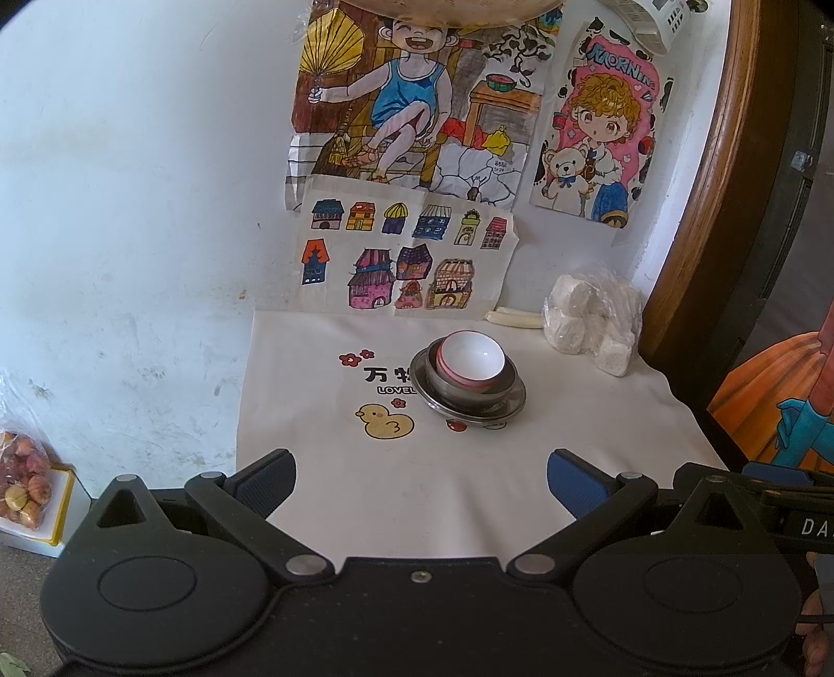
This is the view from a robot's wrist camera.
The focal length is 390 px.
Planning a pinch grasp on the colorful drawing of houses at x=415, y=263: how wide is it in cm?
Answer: 5.9
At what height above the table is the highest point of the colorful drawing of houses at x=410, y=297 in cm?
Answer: 5.8
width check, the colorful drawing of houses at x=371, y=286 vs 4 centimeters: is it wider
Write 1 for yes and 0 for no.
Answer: 1
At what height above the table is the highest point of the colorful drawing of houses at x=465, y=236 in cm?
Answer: 19.5
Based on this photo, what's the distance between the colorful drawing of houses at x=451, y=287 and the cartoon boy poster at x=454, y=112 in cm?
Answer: 30.6
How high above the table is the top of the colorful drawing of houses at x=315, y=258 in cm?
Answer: 12.1
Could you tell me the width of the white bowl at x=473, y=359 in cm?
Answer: 8.6
